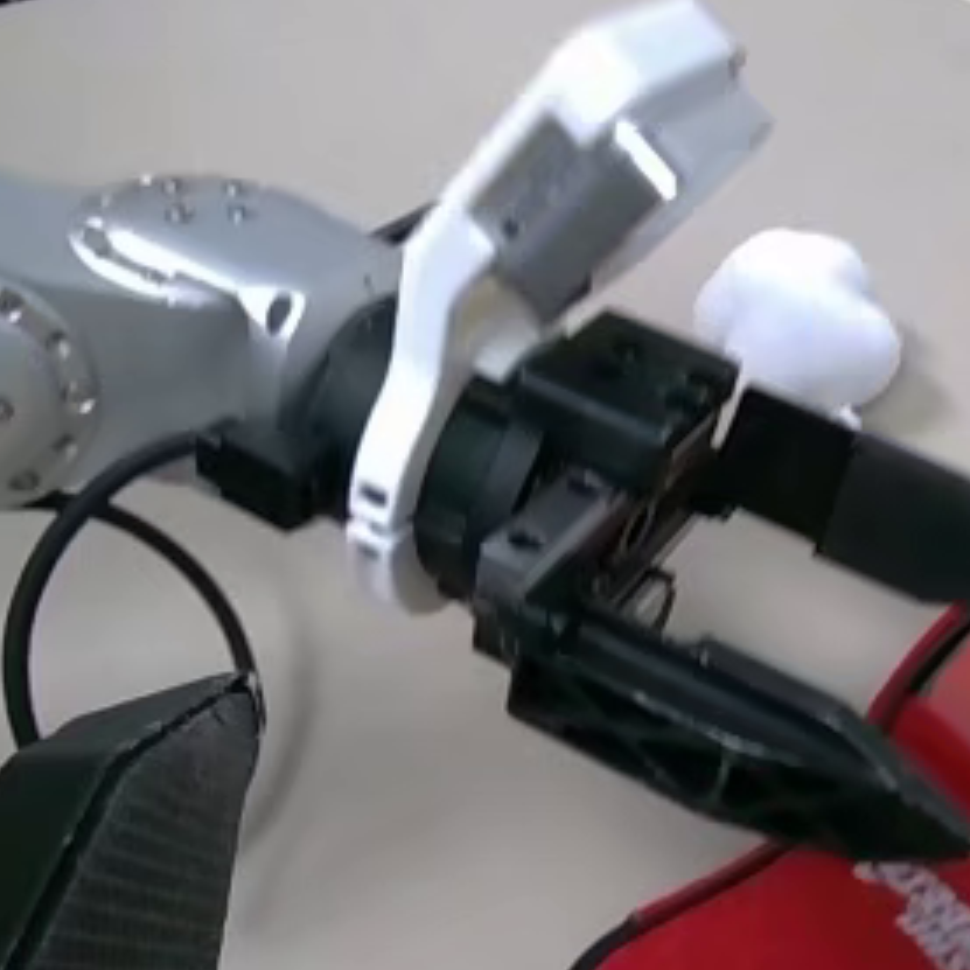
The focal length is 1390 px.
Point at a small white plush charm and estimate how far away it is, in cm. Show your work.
Location: (786, 302)
Edge pixels: (733, 252), (883, 389)
Size in pixels = √((883 - 733)² + (389 - 252)²) = 203 px
True size ≈ 6.1 cm
Distance = focal length · true size / size in pixels = 1390 · 6.1 / 203 = 41.8 cm
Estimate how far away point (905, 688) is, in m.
0.335
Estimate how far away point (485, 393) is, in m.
0.236
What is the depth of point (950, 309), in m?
0.447
